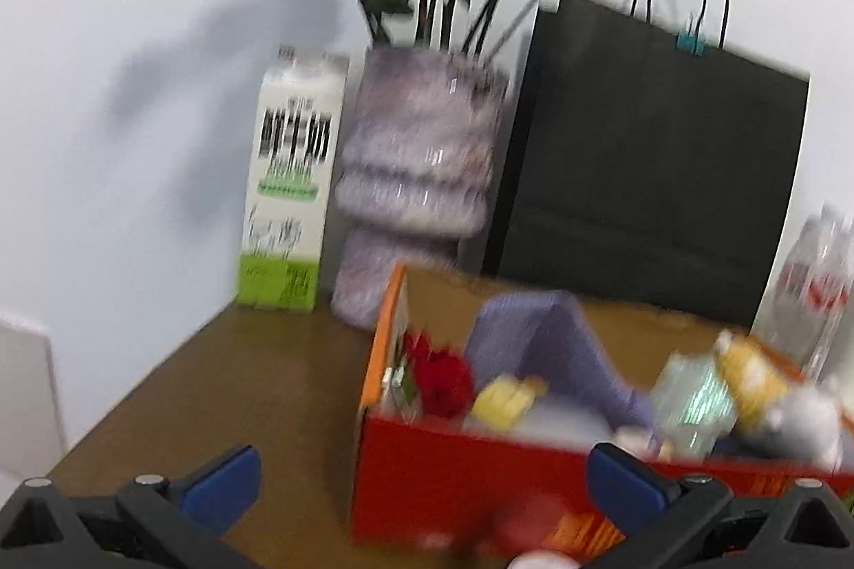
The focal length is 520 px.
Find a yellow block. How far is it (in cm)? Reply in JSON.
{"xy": [509, 402], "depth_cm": 24.5}
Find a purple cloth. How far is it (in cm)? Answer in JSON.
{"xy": [540, 336], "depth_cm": 27.9}
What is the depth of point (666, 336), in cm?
41.6
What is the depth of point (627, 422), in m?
0.266
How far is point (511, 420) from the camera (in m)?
0.237
